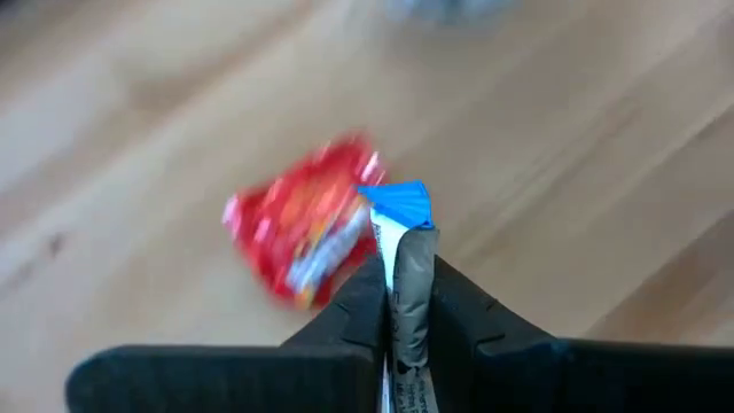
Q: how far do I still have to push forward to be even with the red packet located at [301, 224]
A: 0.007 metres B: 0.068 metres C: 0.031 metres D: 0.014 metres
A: B
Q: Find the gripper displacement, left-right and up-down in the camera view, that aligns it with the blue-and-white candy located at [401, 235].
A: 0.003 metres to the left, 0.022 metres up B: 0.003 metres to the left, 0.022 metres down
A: A
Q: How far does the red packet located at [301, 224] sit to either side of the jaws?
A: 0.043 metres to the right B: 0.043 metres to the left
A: B
